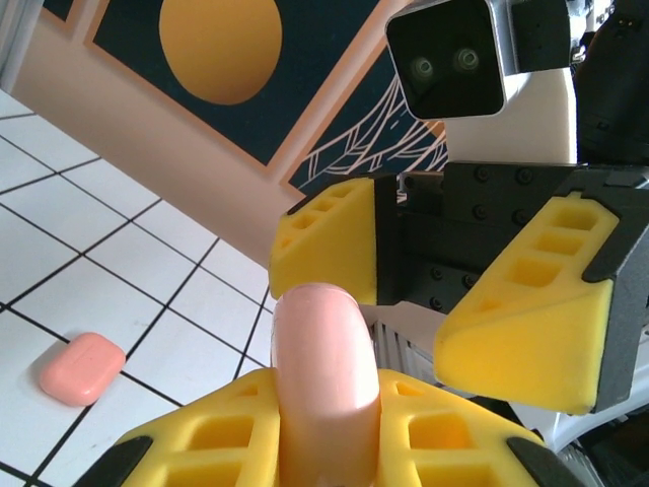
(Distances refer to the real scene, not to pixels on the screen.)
distance from point (240, 32) to point (66, 296)?
Approx. 421 mm.
Depth estimate for point (240, 32), please.
Approx. 567 mm.
Can you tell me whether point (415, 204) or point (19, 62) is closer to the camera?
Point (415, 204).
distance camera point (508, 90)
Approx. 136 mm.
What's the depth to point (97, 107)?
Approx. 615 mm.
What depth would a depth sensor at the camera report for point (66, 296)?
Approx. 363 mm.
Find the distance between point (52, 136) and the camera.
Approx. 532 mm.
